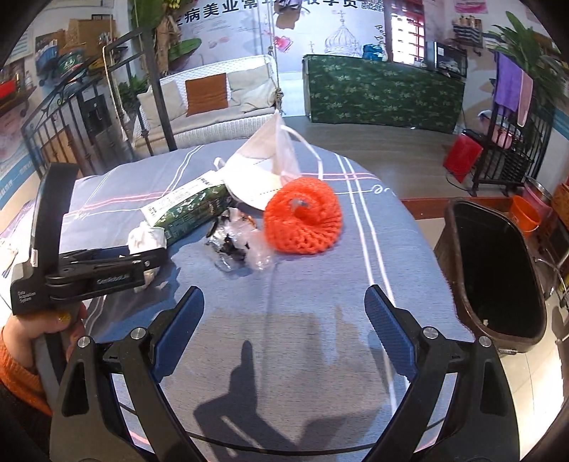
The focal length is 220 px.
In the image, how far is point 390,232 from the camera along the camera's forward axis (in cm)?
22.8

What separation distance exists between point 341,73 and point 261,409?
2.31 metres

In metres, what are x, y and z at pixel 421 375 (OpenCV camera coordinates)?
(0.043, 0.046, 0.048)

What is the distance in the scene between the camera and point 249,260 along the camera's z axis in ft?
0.71

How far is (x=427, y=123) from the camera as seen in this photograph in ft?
6.20

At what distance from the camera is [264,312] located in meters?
0.17

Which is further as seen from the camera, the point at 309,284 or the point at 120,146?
the point at 120,146

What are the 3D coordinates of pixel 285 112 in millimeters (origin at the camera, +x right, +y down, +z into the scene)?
(-9, -1372, 2298)

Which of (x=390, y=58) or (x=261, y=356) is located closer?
(x=261, y=356)

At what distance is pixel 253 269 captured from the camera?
0.709 ft

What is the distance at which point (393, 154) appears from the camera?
145.1 cm

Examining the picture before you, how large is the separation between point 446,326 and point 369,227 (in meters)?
0.14

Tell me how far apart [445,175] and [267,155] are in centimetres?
154.0

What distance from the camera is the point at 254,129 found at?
1.25 m

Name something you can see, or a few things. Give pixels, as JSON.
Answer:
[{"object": "trash bin", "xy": [498, 277]}]

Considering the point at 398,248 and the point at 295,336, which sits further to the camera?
the point at 398,248

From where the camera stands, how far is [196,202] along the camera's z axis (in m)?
0.25

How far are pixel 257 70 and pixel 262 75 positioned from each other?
82 mm
